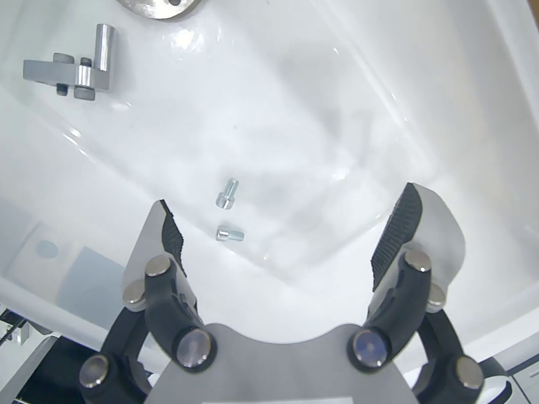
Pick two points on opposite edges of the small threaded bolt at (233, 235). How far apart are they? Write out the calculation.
Actual size ≈ 2.3 cm
Edge pixels: (217, 232), (243, 237)
Apparent size = sqrt((243 - 217)^2 + (237 - 232)^2) = 26 px
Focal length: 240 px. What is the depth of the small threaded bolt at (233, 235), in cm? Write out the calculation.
Distance = focal length * actual size / apparent size = 240 * 2.3 / 26 = 21.2 cm
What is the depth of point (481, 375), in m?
0.060
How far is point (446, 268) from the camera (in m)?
0.076
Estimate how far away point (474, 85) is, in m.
0.151
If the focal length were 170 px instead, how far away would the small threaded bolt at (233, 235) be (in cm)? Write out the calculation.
Distance = focal length * actual size / apparent size = 170 * 2.3 / 26 = 15.0 cm
